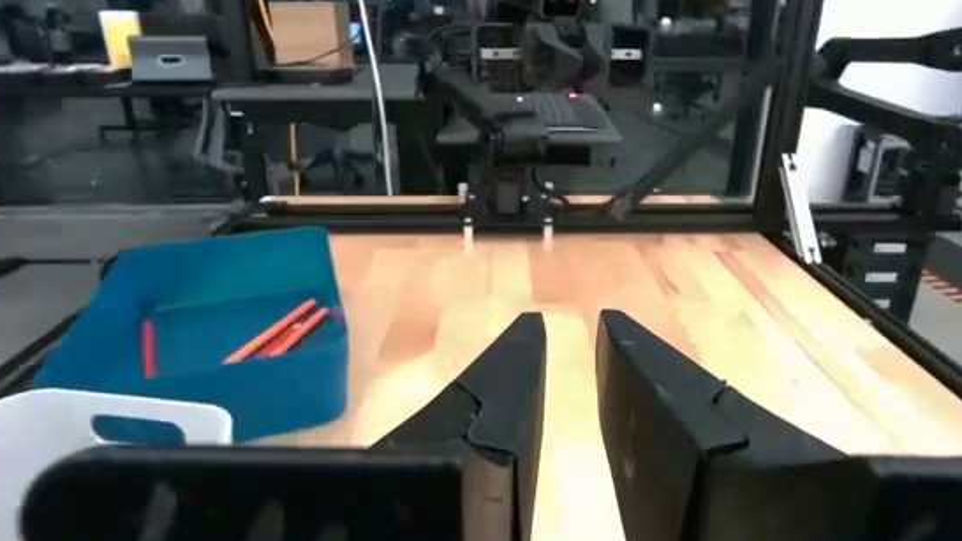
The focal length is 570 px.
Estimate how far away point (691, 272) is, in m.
0.667
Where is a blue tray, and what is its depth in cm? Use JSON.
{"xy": [215, 379], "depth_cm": 36.5}
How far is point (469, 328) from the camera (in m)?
0.542
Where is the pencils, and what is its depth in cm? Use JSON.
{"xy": [279, 332], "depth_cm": 51.5}
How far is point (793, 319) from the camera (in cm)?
56.5
